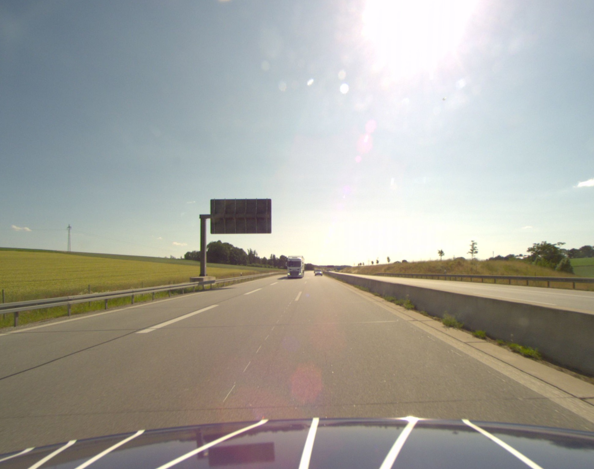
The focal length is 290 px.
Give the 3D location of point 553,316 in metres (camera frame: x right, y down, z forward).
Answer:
(8.62, 2.72, 8.96)

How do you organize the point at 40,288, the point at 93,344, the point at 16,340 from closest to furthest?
the point at 93,344, the point at 16,340, the point at 40,288

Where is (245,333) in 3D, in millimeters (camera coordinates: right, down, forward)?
(-1369, 2655, 7648)

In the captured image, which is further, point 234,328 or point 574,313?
point 574,313

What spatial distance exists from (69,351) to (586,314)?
15.4 meters

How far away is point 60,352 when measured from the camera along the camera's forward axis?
657 cm

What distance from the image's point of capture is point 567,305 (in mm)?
11103

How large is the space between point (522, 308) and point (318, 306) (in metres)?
8.24

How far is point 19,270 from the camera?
5634 cm

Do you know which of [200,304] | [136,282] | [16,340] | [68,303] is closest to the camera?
[16,340]

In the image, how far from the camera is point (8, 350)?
694 cm

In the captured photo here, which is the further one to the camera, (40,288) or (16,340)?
(40,288)

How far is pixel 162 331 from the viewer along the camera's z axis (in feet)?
27.5

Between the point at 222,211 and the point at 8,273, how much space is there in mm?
40663

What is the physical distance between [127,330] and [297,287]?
17.7 m

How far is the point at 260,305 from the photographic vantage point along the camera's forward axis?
13.8 metres

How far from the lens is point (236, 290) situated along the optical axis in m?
24.6

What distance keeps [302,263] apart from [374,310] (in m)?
41.0

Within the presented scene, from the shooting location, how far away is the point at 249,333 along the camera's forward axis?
760cm

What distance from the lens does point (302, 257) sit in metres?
51.7

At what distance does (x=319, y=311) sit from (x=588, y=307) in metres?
10.8

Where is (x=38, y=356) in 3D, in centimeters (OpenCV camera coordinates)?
(-552, 263, 635)

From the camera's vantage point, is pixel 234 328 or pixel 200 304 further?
pixel 200 304
